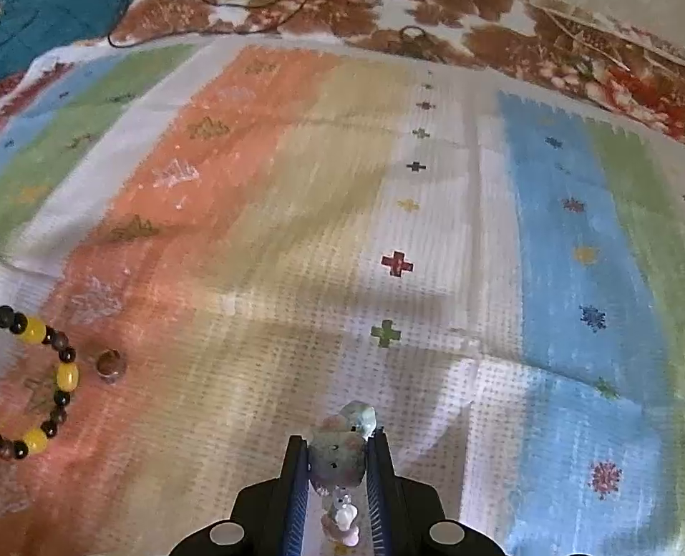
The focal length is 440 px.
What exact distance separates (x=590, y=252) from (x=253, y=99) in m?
0.344

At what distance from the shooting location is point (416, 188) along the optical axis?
0.335 meters

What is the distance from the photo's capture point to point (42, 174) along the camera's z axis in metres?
0.347

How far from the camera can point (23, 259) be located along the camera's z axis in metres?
0.276

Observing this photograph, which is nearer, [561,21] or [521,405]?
[521,405]

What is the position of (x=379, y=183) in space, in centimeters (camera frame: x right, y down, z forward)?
(2.9, -7.4, 33.7)

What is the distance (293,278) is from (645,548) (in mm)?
269

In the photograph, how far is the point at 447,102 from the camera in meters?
0.443

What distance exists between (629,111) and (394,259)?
0.515 metres

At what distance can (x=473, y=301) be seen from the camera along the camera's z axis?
266 mm

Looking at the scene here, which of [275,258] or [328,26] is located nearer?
[275,258]

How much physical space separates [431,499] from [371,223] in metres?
0.236

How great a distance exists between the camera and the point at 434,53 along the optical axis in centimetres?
54.5

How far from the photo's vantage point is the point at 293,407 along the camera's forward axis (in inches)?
8.66

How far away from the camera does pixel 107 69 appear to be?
505 mm

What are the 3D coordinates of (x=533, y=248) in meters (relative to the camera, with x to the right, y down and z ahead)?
(0.140, -0.025, 0.303)

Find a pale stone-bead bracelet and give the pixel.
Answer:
(338, 462)

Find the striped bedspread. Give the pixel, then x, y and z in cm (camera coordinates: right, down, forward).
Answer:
(560, 278), at (15.4, -0.4, 28.7)

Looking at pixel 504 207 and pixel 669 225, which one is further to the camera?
pixel 669 225
